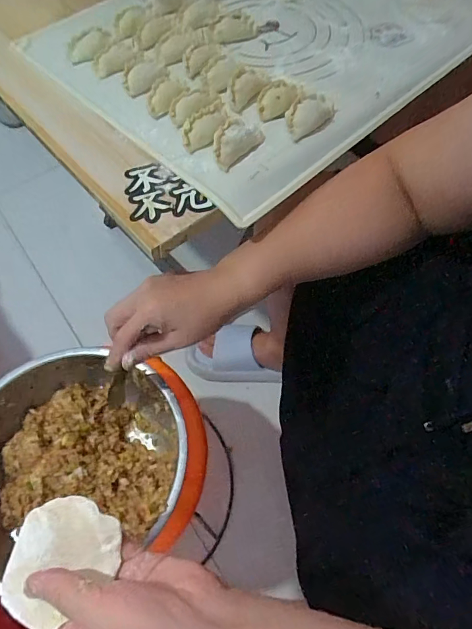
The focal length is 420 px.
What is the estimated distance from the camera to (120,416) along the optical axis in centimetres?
49.1

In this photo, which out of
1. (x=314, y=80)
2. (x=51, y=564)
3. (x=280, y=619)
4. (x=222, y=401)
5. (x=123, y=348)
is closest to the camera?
(x=280, y=619)

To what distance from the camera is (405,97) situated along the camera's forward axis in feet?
1.47

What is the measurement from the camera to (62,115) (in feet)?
1.40

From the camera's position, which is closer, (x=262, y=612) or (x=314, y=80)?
(x=262, y=612)

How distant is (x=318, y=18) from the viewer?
518 millimetres

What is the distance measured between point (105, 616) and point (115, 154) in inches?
14.35

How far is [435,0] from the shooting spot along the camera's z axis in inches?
21.18

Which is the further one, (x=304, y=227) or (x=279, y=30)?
(x=279, y=30)

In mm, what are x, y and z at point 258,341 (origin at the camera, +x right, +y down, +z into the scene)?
(41, 48, 755)

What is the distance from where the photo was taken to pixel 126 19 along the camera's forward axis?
19.18 inches

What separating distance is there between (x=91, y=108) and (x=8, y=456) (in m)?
0.38

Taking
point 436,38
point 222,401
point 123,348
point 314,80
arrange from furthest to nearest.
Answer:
point 222,401
point 436,38
point 314,80
point 123,348

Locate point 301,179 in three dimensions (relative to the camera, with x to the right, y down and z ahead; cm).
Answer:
(6.2, -12.7, 39.3)

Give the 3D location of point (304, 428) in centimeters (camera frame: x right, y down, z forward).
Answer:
(9.0, 15.0, 55.2)

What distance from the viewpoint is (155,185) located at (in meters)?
0.38

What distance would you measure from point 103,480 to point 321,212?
35.0 cm

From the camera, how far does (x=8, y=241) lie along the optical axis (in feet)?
3.66

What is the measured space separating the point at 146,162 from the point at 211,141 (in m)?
0.07

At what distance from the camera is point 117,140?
0.41m

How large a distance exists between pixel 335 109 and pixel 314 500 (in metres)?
0.46

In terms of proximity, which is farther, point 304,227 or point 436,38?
point 436,38

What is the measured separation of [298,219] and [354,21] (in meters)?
0.30
